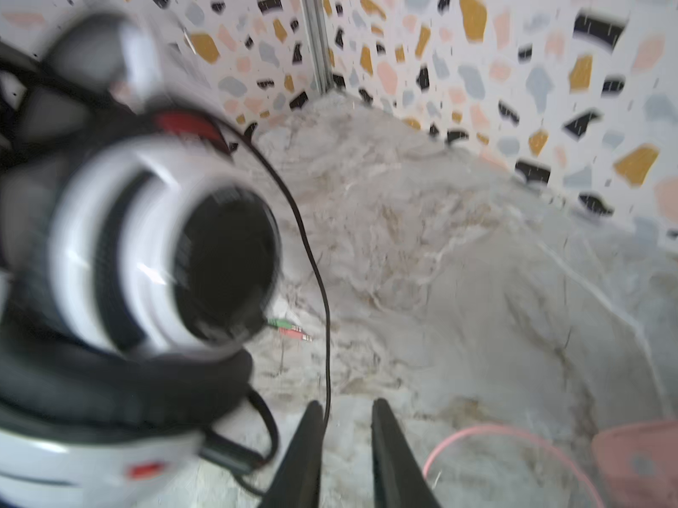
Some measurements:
measured depth of the point at <390, 254>:
0.429 m
the point at <541, 51> camera depth:
0.369 m
the point at <431, 182> z-depth:
0.494 m
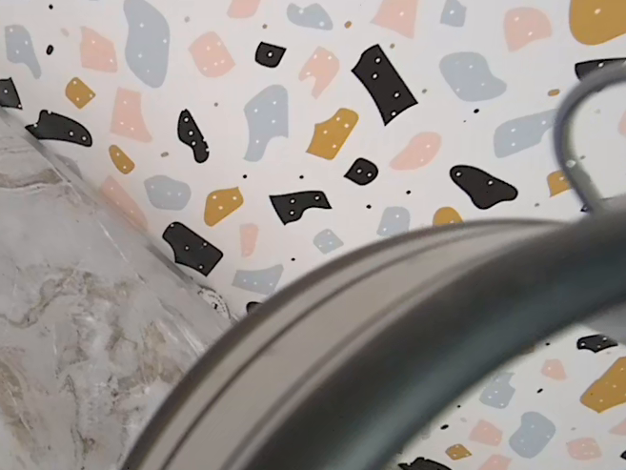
measured depth of the point at <499, 14>:
0.479 m
the point at <380, 71> camera depth:
0.495 m
the point at <26, 244> z-depth:
0.403 m
